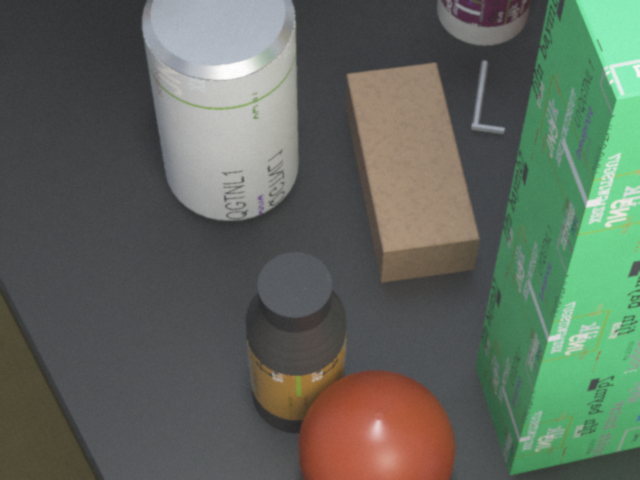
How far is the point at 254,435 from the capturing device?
67.9 cm

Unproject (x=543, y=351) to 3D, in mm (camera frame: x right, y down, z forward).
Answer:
(84, 42, 565)

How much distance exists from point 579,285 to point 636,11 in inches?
4.55

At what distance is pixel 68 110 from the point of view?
771 mm

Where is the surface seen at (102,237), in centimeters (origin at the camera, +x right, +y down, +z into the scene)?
(-10.6, -0.1, 73.2)

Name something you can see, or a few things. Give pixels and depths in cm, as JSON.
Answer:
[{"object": "box", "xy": [411, 173], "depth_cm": 71.5}, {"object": "bottle", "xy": [294, 338], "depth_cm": 61.1}]

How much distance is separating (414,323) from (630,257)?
0.680 ft

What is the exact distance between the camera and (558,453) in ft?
2.162

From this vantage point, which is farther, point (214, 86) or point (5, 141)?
point (5, 141)

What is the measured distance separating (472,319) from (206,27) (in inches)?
7.39

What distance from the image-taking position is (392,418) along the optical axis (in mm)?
611

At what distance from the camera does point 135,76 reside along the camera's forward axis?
78.2 centimetres

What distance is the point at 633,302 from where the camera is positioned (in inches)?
21.43

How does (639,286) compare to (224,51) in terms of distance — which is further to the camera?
(224,51)

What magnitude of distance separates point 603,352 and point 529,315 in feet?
0.104

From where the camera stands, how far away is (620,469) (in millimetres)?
670

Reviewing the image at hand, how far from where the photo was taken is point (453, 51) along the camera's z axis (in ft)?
2.593

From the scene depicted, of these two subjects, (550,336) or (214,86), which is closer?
(550,336)
